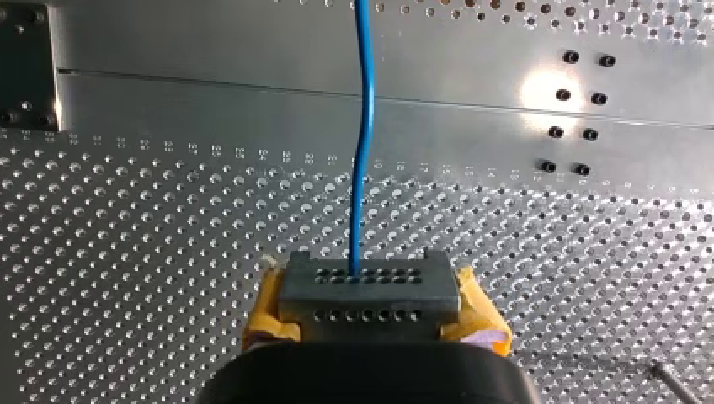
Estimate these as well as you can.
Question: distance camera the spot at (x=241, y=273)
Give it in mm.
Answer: about 470 mm

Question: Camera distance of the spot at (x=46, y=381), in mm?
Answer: about 505 mm

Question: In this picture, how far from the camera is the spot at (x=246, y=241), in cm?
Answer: about 46.1 cm

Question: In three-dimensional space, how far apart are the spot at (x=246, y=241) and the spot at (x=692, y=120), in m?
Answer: about 0.399 m

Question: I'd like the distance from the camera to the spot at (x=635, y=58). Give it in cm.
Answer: about 41.4 cm

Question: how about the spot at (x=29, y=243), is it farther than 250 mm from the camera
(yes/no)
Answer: yes

